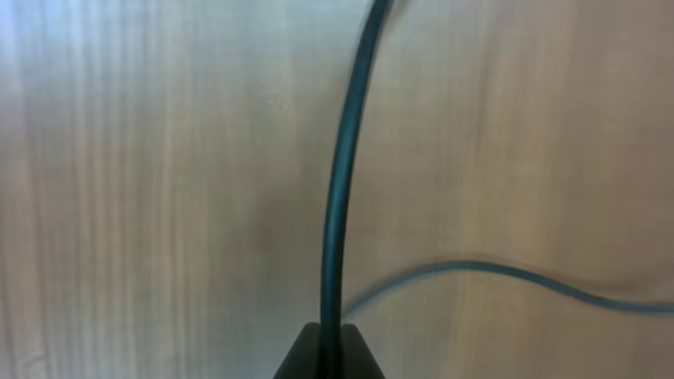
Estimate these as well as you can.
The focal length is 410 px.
depth from camera for point (41, 317)
A. 0.192 metres
B. 0.312 metres
Answer: A. 0.192 metres
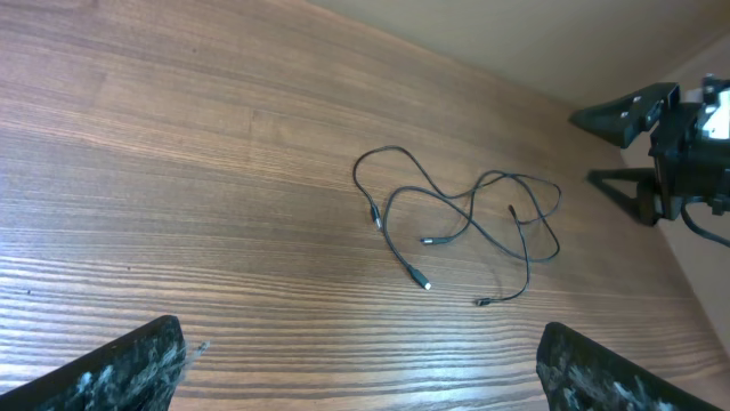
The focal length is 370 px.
depth from camera for point (650, 231)
A. 0.454 metres
B. 0.245 metres
C. 0.843 metres
D. 1.564 metres
Answer: C. 0.843 metres
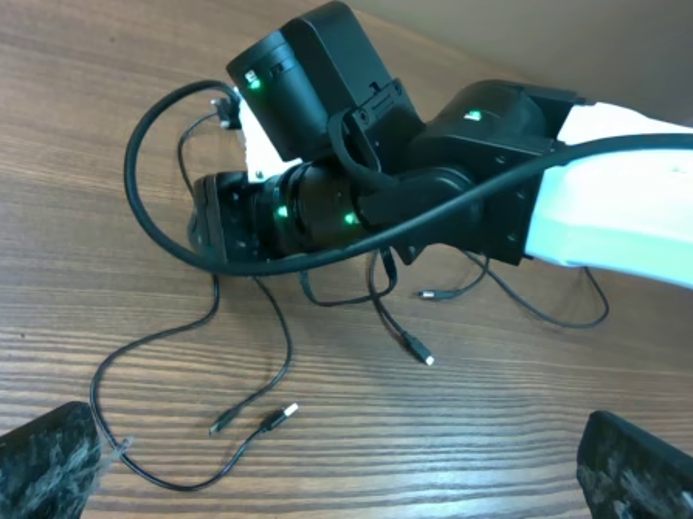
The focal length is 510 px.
depth from camera for point (513, 279)
A. 0.283 metres
B. 0.589 metres
Answer: B. 0.589 metres
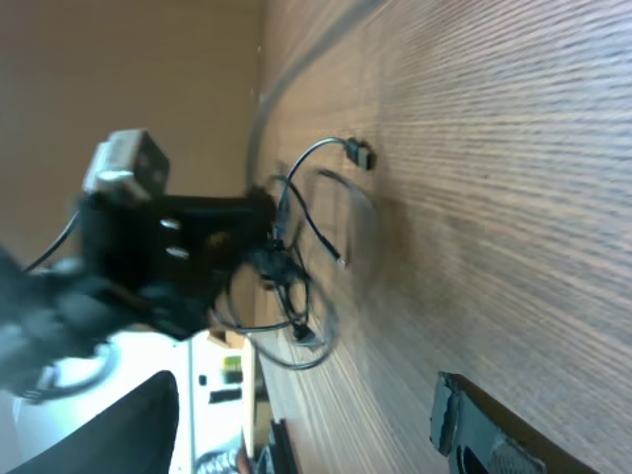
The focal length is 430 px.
depth from camera for point (178, 80)
A. 1.381 metres
B. 0.489 metres
C. 0.822 metres
D. 2.319 metres
Answer: C. 0.822 metres
